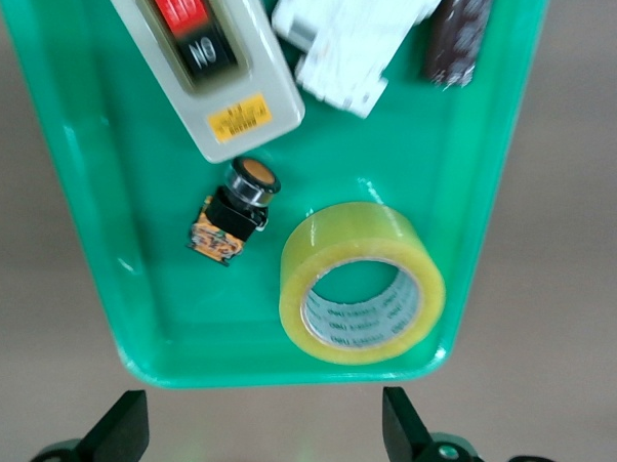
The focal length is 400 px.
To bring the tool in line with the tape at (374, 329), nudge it right.
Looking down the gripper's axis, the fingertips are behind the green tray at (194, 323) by 0.17 m.
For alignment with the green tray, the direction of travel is left.
